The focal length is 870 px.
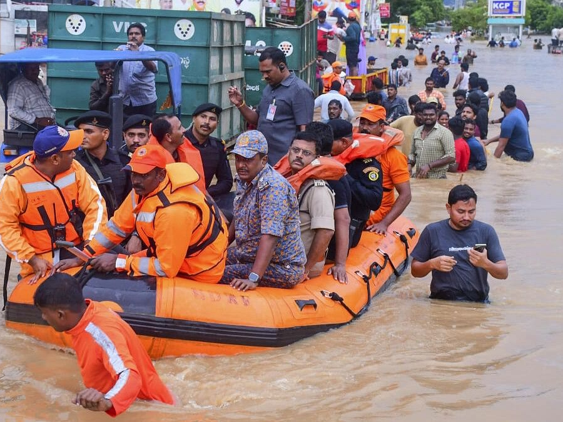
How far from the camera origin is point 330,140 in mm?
6456

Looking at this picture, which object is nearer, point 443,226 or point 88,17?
point 443,226

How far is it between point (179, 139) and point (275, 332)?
1.89 m

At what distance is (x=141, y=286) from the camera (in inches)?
216

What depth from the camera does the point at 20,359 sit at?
217 inches

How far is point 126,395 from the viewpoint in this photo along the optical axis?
388 centimetres

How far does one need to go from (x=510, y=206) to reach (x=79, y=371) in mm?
7444

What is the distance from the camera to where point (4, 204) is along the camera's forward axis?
5.50m

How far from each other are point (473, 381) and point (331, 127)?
2285mm

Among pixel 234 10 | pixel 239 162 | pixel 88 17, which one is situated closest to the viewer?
pixel 239 162

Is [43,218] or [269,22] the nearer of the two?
[43,218]

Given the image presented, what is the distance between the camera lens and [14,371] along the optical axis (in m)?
5.38

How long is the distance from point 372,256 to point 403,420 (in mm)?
2453

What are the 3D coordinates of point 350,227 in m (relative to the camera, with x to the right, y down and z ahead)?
(0.56, 0.13, 7.02)

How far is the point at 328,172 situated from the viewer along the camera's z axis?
241 inches

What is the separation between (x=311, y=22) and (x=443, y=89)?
1206cm

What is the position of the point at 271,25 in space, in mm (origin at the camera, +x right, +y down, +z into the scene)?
(-282, -5382, 25141)

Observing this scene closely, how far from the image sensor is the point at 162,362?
549 cm

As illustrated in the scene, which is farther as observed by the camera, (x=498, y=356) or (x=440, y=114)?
(x=440, y=114)

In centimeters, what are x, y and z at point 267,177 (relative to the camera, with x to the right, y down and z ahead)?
(-9, -22, 563)

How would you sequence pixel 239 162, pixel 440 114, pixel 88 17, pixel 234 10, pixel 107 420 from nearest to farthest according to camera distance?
pixel 107 420, pixel 239 162, pixel 88 17, pixel 440 114, pixel 234 10

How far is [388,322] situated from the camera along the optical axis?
21.3 feet

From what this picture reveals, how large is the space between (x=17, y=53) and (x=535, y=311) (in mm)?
5421
